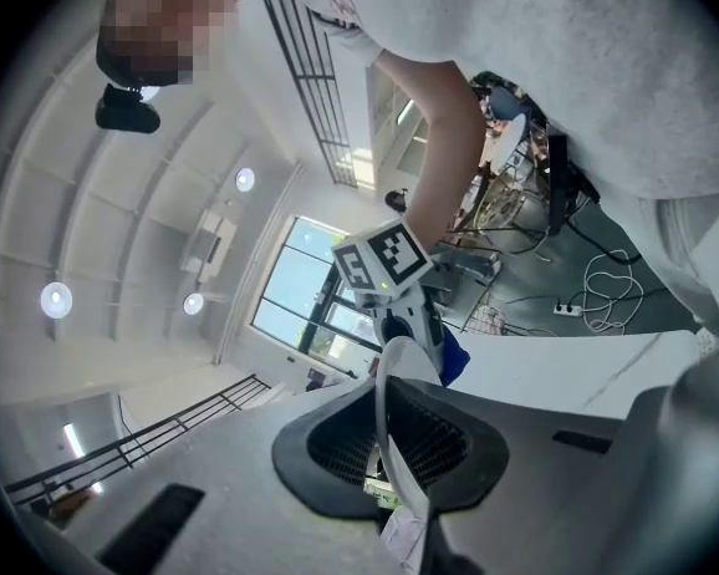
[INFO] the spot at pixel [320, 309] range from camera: 501.9cm.
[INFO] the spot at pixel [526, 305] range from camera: 127.0cm.
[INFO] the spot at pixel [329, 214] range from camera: 496.6cm.
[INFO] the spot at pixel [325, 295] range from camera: 503.3cm.
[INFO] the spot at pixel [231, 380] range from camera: 427.1cm.
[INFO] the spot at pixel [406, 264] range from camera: 17.5cm.
